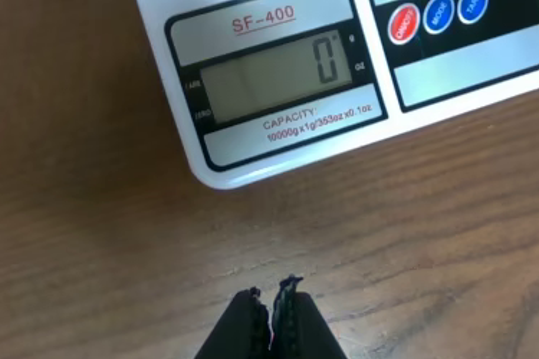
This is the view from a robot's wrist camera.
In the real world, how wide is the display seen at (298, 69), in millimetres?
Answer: about 20 mm
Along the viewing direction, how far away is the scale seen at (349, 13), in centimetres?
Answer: about 16.8 cm
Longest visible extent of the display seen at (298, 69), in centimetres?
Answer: about 5.1 cm
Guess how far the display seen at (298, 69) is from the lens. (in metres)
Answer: about 0.166 m
